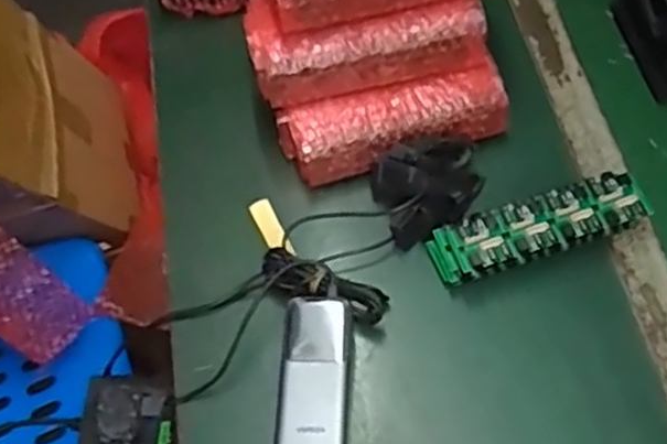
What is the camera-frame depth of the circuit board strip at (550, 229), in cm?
70.2
